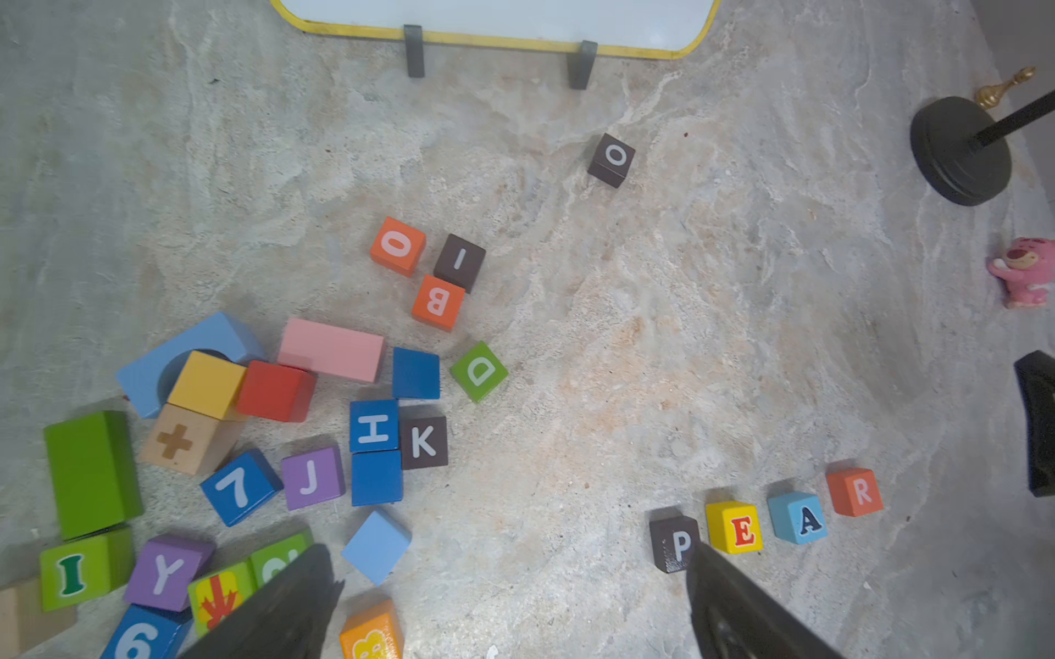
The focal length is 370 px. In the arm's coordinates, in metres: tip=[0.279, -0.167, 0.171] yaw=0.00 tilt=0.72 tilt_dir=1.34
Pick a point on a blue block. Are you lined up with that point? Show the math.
Blue block: pixel (379, 543)
Going straight down, the gripper lands at: (465, 482)
Error right in the image ~ -0.051 m
Error up in the image ~ -0.029 m
Image right, in the arm's axes = (cos(yaw), sin(yaw)) = (cos(0.00), sin(0.00)) = (1.000, 0.000)
Image up, in the arm's axes = (-sin(yaw), cos(yaw)) = (0.000, 1.000)
Move = error right * image right + error up * image up = -0.051 * (1.000, 0.000) + (-0.029) * (0.000, 1.000) = (-0.051, -0.029) m
New position = tip + move = (0.279, -0.167) + (-0.051, -0.029) = (0.228, -0.196) m
Length of the move = sqrt((-0.051)**2 + (-0.029)**2) = 0.059 m
Lined up (within 0.02 m)? 0.059 >= 0.02, so no
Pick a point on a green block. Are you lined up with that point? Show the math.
Green block: pixel (89, 449)
Going straight down, the gripper lands at: (465, 482)
Error right in the image ~ -0.207 m
Error up in the image ~ 0.023 m
Image right, in the arm's axes = (cos(yaw), sin(yaw)) = (cos(0.00), sin(0.00)) = (1.000, 0.000)
Image up, in the arm's axes = (-sin(yaw), cos(yaw)) = (0.000, 1.000)
Move = error right * image right + error up * image up = -0.207 * (1.000, 0.000) + 0.023 * (0.000, 1.000) = (-0.207, 0.023) m
New position = tip + move = (0.279, -0.167) + (-0.207, 0.023) = (0.072, -0.144) m
Length of the move = sqrt((-0.207)**2 + 0.023**2) = 0.208 m
Lined up (within 0.02 m)? 0.208 >= 0.02, so no
